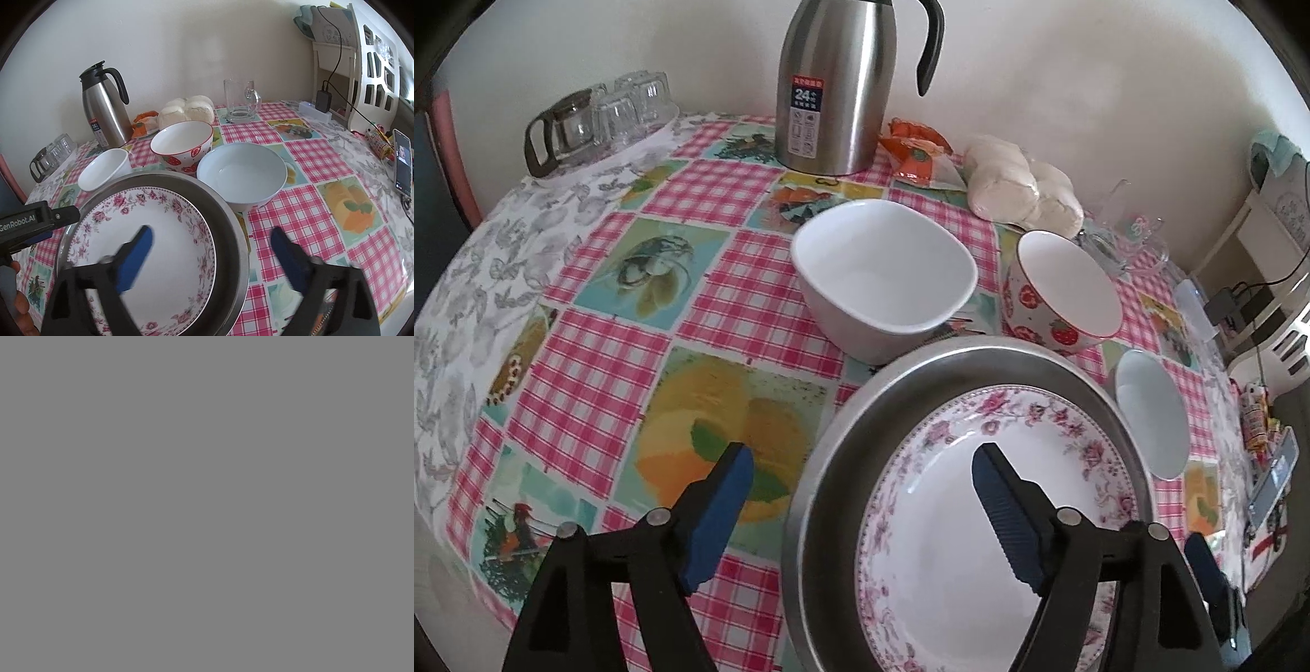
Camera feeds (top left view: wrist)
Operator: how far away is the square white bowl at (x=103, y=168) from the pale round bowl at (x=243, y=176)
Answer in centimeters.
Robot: roughly 28.0 centimeters
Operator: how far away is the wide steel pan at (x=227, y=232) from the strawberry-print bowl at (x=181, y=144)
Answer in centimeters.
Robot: roughly 21.9 centimeters
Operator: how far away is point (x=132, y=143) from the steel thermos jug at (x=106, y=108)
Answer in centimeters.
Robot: roughly 13.6 centimeters
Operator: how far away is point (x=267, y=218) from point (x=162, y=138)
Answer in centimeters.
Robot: roughly 23.2 centimeters
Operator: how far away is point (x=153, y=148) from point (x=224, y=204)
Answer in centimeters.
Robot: roughly 16.8 centimeters
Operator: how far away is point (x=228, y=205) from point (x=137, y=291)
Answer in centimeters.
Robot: roughly 14.5 centimeters
